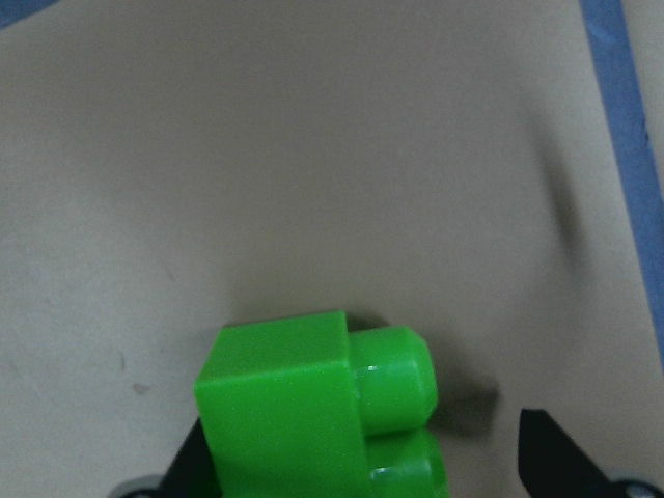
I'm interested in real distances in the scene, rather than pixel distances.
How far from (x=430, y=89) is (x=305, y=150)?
3.6 centimetres

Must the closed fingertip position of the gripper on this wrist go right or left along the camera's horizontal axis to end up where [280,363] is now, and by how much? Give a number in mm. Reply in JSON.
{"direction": "left", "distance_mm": 25}

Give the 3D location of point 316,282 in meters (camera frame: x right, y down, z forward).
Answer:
(-0.005, 0.010, 0.139)

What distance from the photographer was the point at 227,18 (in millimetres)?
120

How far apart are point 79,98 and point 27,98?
1.4cm

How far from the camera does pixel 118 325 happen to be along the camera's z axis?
14.3 centimetres

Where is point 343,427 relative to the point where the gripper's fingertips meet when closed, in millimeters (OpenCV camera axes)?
(-9, -14, -44)

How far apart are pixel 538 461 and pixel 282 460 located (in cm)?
7.0

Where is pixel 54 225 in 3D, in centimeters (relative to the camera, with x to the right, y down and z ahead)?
(-7.8, -0.7, 13.4)

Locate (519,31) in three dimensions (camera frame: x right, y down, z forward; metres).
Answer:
(0.046, -0.055, 0.121)

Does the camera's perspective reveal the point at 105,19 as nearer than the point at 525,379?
Yes

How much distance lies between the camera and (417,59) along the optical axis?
4.83 inches

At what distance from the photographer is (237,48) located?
12.2 cm

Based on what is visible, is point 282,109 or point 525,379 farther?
point 525,379

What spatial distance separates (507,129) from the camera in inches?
5.01

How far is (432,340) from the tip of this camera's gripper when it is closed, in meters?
0.04

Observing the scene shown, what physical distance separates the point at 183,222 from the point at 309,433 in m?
0.07

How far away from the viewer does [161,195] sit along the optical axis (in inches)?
5.20

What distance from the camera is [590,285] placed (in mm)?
139

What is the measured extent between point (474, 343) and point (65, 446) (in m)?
0.13

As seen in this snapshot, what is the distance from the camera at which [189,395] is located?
14.9 cm

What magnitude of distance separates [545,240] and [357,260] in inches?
2.09

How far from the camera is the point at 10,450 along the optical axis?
155mm
